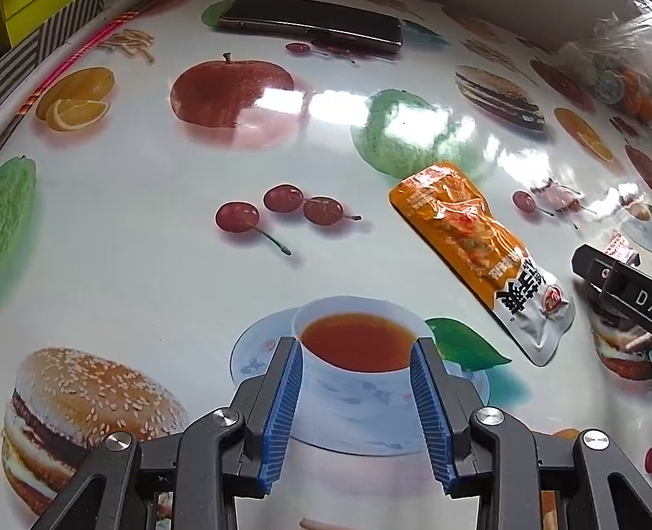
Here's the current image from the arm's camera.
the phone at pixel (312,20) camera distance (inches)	10.5
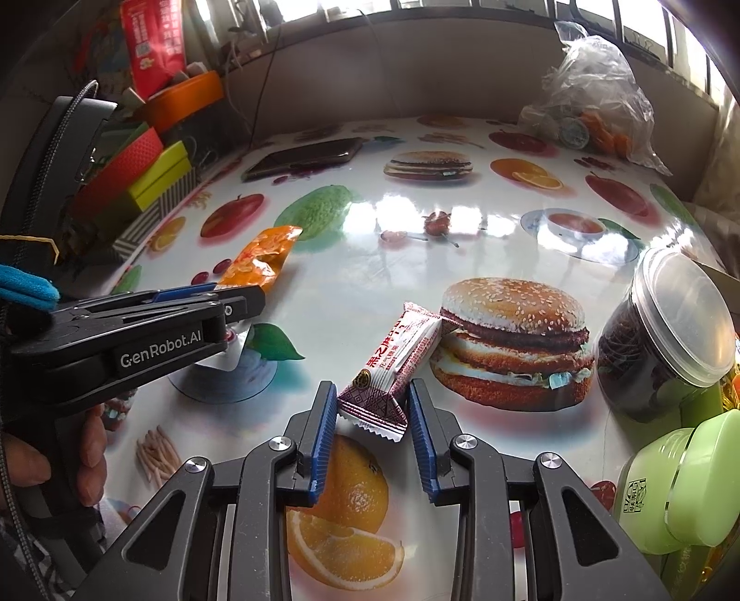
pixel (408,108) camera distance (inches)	16.6
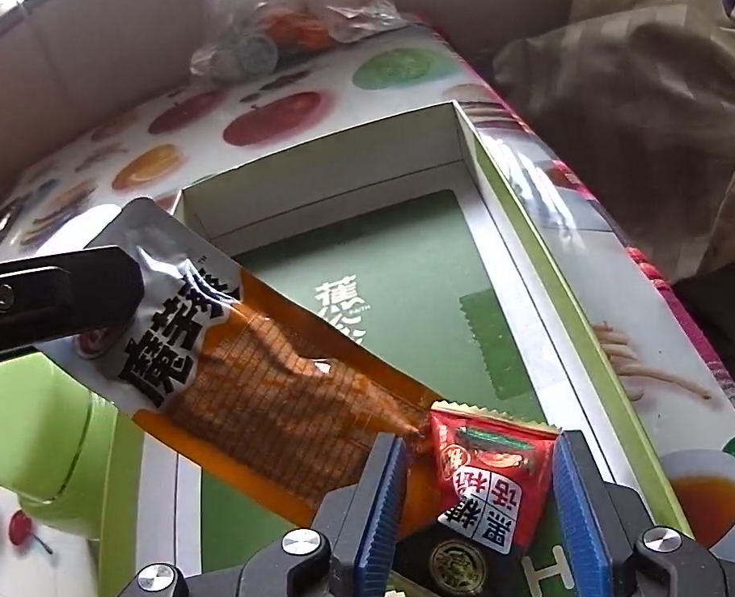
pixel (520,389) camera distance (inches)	5.9
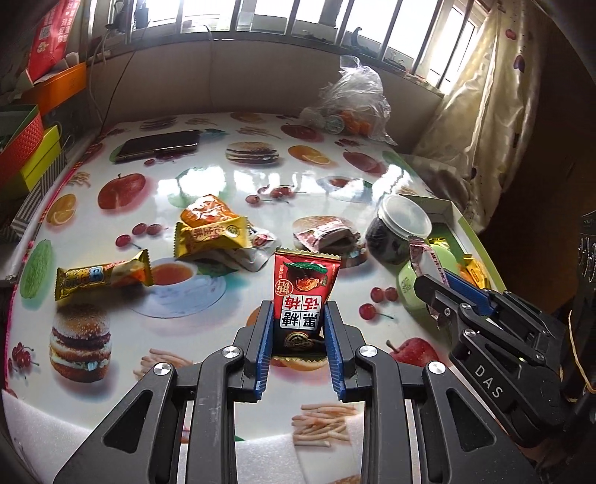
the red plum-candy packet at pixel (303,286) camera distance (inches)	4.7
